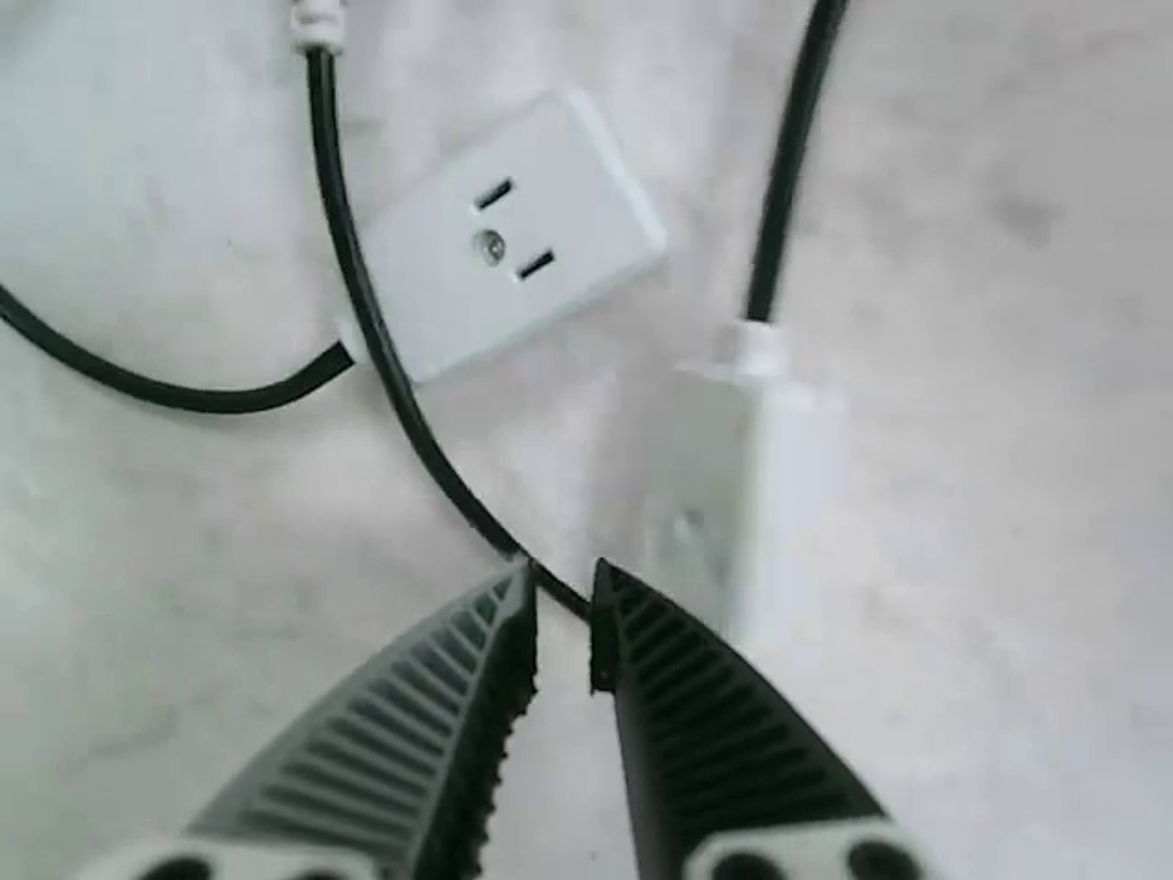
From the viewpoint of someone facing the lens, which side is the white outlet socket on when compared to the white plug, left or right? Answer: Right.
If my eyes are on the white outlet socket and I'm where the camera is, should I glance right or left to spot the white plug? Answer: Right.
